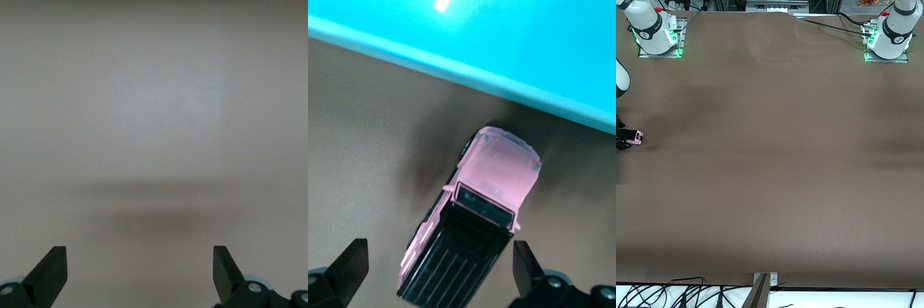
Q1. Which of the turquoise bin located at (x=521, y=38) and the pink jeep toy located at (x=470, y=244) is closer to the fingertips? Reply in plain English.
A1. The pink jeep toy, it's closer.

